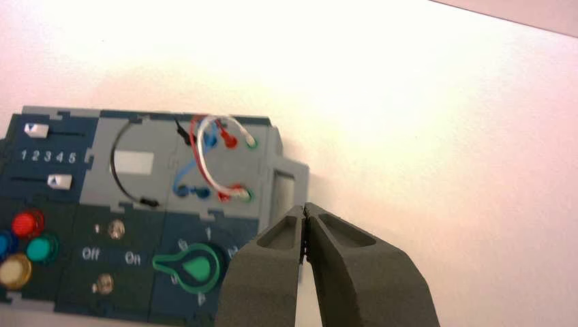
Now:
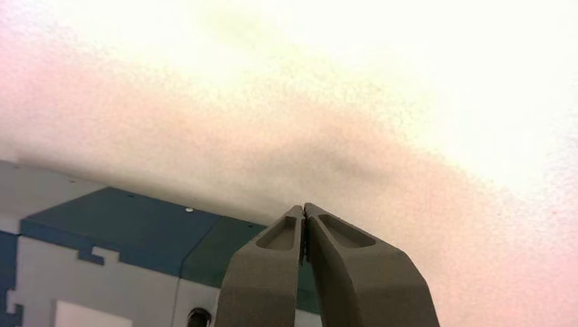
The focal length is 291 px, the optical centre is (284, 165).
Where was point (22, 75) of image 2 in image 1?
[90, 84]
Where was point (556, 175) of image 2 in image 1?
[384, 83]
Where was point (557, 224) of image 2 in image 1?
[395, 107]
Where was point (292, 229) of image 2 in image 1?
on the gripper
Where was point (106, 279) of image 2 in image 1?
[140, 132]
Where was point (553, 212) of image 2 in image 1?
[391, 102]
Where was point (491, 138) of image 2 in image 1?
[346, 71]
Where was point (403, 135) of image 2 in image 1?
[301, 78]
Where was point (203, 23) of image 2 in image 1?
[191, 45]
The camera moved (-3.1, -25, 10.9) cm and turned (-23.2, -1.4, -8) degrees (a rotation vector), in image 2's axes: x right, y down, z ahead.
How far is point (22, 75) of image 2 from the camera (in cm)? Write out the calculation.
Same point in image 1: (90, 84)
Lens distortion: small
With the camera's turn undone = (90, 84) rotated by (23.2, 1.4, 8) degrees = (78, -101)
Disparity in y = -101 - 75 = -176 px
Pixels from centre = -101 - 165 = -266 px
Depth = (focal length * move down - pixels from centre * move ahead) / disparity = (291 * (-25) - (-266) * 10.9) / (-176) = (-7275 - (-2899.4)) / (-176) = -4375.6 / (-176) = 24.9 cm
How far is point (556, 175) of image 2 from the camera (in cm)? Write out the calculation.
Same point in image 1: (384, 83)
Lens distortion: small
With the camera's turn undone = (384, 83) rotated by (23.2, 1.4, 8) degrees = (438, -50)
Disparity in y = -50 - 175 = -225 px
Pixels from centre = -50 - 165 = -215 px
Depth = (focal length * move down - pixels from centre * move ahead) / disparity = (291 * (-25) - (-215) * 10.9) / (-225) = (-7275 - (-2343.5)) / (-225) = -4931.5 / (-225) = 21.9 cm
